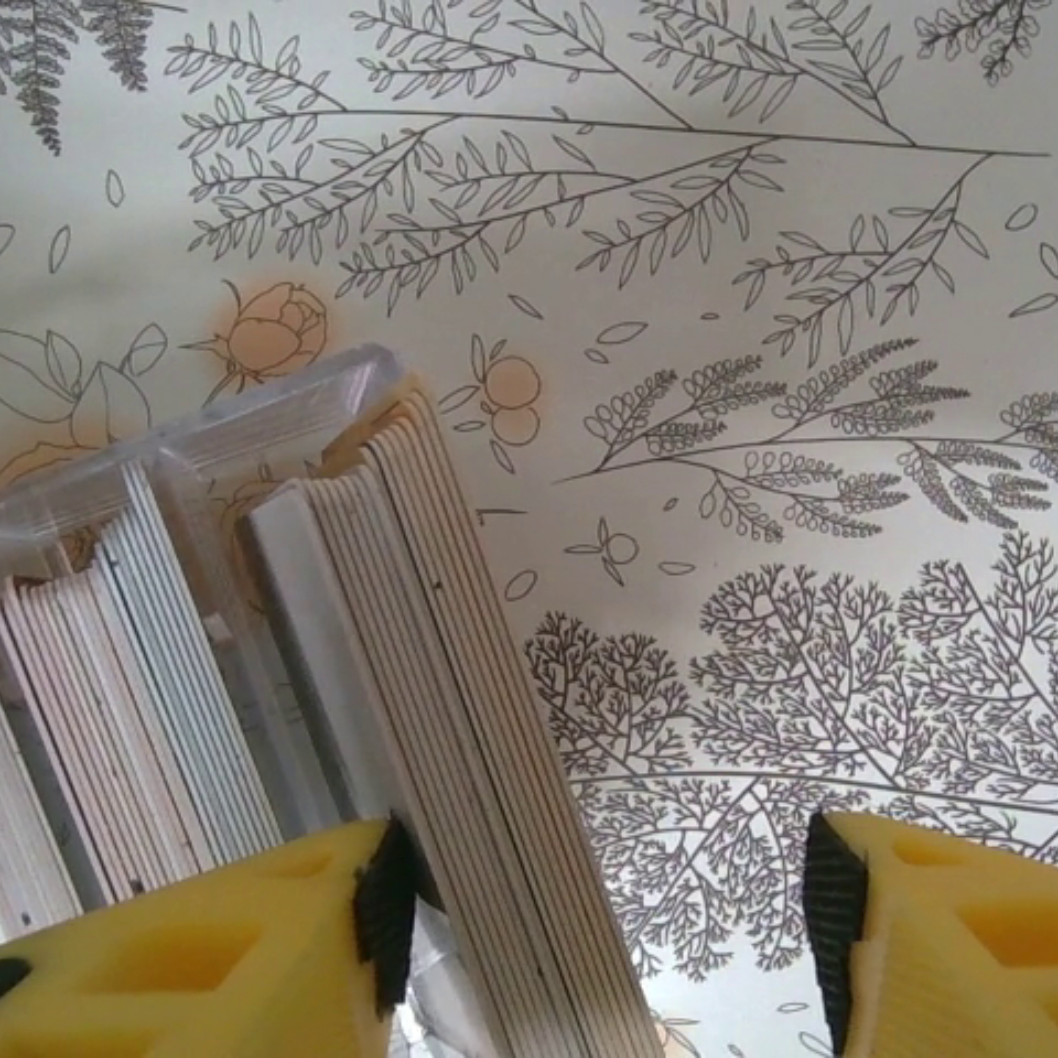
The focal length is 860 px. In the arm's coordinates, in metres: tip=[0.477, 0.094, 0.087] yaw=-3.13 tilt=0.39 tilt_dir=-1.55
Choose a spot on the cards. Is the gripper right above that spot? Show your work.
Cards: pixel (466, 664)
Spot straight below the gripper: (609, 697)
Offset right in the picture ≈ -0.016 m
Offset up in the picture ≈ 0.020 m
Picture right, in the arm's axes = (cos(yaw), sin(yaw)) = (cos(-3.13), sin(-3.13)) = (-1.000, -0.012)
Picture up, in the arm's axes = (-sin(yaw), cos(yaw)) = (0.012, -1.000)
Move = offset right * picture right + offset up * picture up = -0.016 * (-1.000, -0.012) + 0.020 * (0.012, -1.000) = (0.016, -0.020) m
Target = tip + move = (0.477, 0.094) + (0.016, -0.020) = (0.493, 0.074) m
Distance to move = sqrt(0.016^2 + (-0.020)^2) = 0.026 m
Lined up (within 0.02 m)? 0.026 >= 0.02, so no
